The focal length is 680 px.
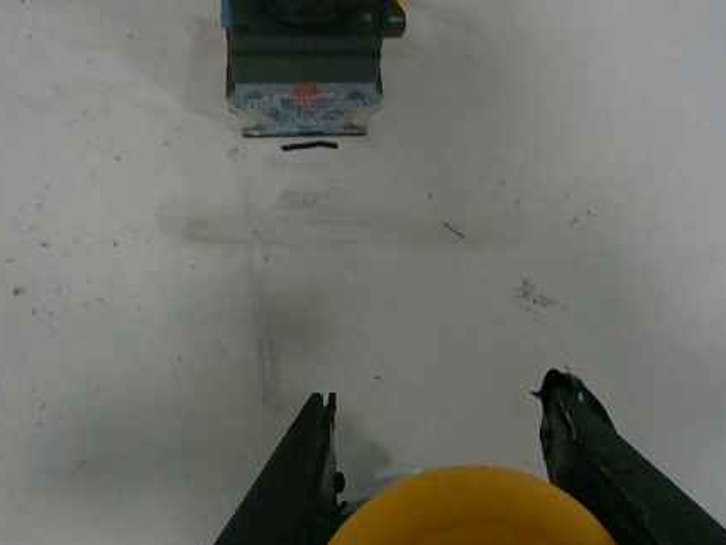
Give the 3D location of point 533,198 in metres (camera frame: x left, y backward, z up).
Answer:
(-0.045, -0.176, 0.019)

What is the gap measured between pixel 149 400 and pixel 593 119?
13.7 cm

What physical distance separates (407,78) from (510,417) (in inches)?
3.69

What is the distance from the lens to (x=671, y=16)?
0.653 feet

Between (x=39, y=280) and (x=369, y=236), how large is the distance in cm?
8.0

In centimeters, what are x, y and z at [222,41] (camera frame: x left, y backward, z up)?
(3.9, -18.3, 6.4)

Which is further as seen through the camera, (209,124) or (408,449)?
(209,124)

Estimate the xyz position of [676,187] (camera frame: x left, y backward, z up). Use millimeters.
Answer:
(-85, -181, 23)

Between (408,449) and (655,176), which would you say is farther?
(655,176)

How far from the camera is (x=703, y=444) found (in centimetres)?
16.1

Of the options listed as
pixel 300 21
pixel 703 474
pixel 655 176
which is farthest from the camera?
pixel 655 176

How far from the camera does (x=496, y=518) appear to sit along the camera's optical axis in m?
0.07

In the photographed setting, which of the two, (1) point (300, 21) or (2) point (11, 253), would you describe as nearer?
(1) point (300, 21)

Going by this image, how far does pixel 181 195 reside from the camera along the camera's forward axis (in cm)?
16.8

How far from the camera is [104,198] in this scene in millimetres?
166

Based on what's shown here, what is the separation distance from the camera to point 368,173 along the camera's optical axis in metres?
0.17

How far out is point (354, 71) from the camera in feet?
0.49

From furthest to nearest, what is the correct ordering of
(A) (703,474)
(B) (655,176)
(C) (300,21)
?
1. (B) (655,176)
2. (A) (703,474)
3. (C) (300,21)

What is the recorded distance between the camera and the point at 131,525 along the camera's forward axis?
0.475 ft

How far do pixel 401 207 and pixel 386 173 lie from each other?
10 millimetres

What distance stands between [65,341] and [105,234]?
0.03 m

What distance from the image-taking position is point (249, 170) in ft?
0.56

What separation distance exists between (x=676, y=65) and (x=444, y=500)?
6.67 inches
